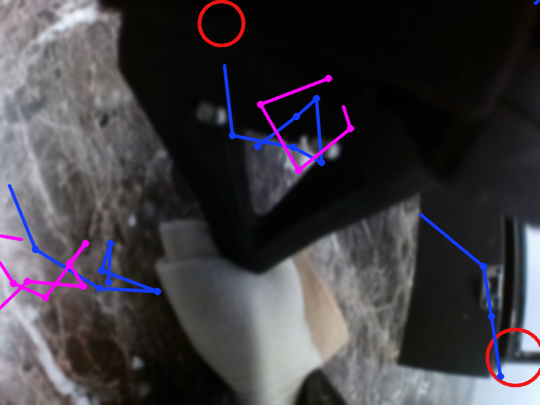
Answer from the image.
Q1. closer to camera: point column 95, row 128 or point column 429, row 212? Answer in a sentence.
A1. Measured from the camera, the closer of point column 95, row 128 and point column 429, row 212 is point column 95, row 128.

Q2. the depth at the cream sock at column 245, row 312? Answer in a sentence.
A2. Seen from the camera, the cream sock at column 245, row 312 lies at a depth of 68 millimetres.

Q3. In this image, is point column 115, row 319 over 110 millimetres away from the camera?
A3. No

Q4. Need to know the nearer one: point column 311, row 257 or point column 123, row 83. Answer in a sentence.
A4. Between point column 311, row 257 and point column 123, row 83, the one closer to the camera is point column 123, row 83.

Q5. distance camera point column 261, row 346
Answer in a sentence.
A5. By my estimate, point column 261, row 346 is 67 millimetres from the camera.

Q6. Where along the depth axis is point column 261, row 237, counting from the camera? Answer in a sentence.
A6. Along the camera's viewing axis, point column 261, row 237 is 69 millimetres out.

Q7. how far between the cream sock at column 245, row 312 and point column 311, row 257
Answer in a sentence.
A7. The distance of the cream sock at column 245, row 312 from point column 311, row 257 is about 56 millimetres.

